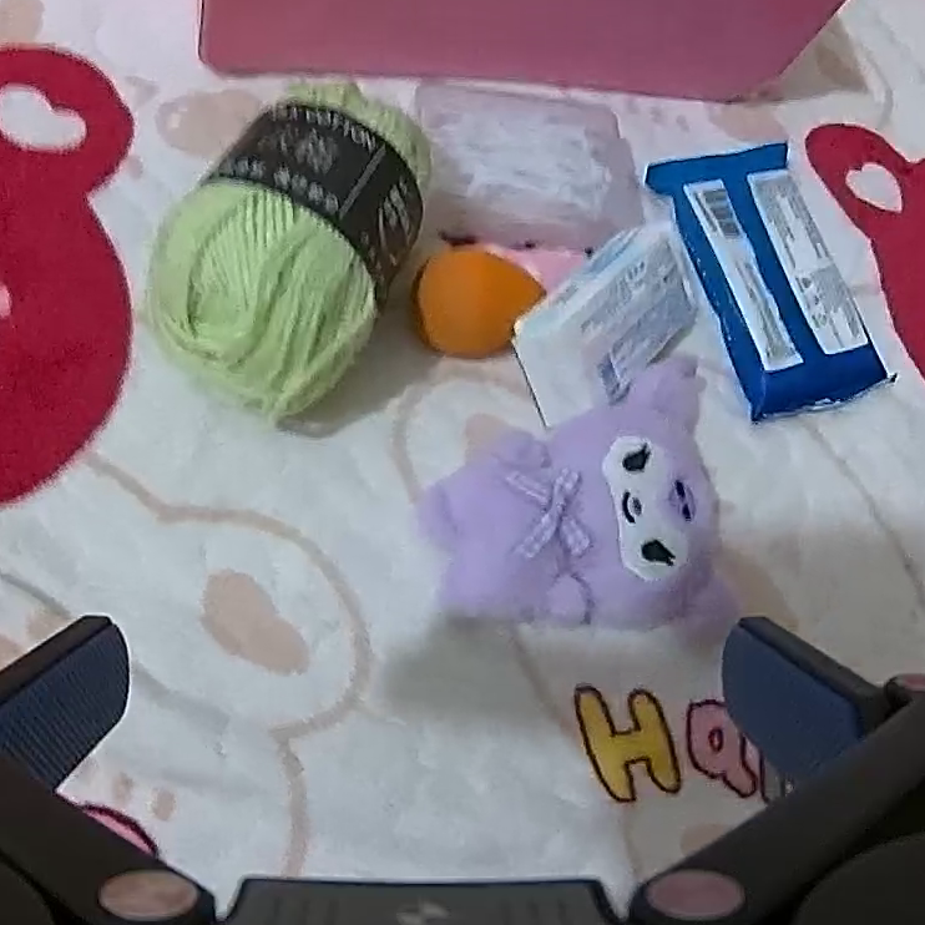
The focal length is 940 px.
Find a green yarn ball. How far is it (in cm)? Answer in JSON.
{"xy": [281, 252], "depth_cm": 28.2}
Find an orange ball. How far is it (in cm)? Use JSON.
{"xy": [470, 299], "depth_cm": 34.6}
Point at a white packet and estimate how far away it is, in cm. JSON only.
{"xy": [612, 319], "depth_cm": 35.1}
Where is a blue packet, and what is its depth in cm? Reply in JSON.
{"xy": [767, 276], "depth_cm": 40.3}
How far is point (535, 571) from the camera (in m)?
0.315
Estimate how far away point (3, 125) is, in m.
0.344
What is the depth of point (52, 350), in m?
0.317
